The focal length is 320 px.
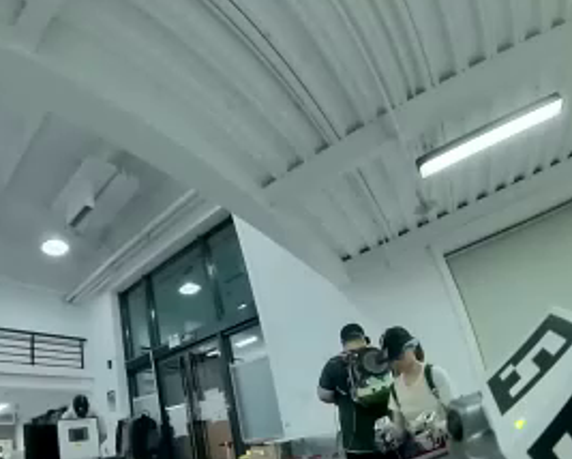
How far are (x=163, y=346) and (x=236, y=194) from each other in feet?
13.677

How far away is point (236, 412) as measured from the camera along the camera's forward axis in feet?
13.875

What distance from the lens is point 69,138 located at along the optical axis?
4554 millimetres

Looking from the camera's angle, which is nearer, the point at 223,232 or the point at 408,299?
the point at 408,299

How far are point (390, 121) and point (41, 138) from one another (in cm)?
485.4

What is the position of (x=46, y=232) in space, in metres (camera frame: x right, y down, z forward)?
(-4.750, -0.257, 5.521)

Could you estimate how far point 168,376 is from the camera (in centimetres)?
502.7

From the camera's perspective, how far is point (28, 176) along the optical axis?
4.619 meters

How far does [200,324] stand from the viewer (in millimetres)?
5164

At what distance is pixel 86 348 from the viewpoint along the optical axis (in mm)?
5794

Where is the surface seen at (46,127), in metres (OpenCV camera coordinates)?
(-3.434, -1.866, 4.244)

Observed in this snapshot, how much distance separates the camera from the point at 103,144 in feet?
16.051

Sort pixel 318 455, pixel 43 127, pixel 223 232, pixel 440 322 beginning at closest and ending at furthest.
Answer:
pixel 318 455, pixel 440 322, pixel 43 127, pixel 223 232

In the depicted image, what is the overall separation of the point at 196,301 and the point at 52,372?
3293mm

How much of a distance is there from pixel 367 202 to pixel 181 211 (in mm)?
3311

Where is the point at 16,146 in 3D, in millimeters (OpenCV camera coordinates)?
(-4029, -1688, 4159)

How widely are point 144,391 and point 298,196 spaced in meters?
4.873

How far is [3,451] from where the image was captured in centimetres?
350.4

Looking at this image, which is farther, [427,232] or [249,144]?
[427,232]

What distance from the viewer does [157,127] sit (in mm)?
1613

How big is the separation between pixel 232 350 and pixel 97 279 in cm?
352.5

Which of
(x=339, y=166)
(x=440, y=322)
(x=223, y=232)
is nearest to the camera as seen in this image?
(x=339, y=166)

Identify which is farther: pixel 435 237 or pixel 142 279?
pixel 142 279
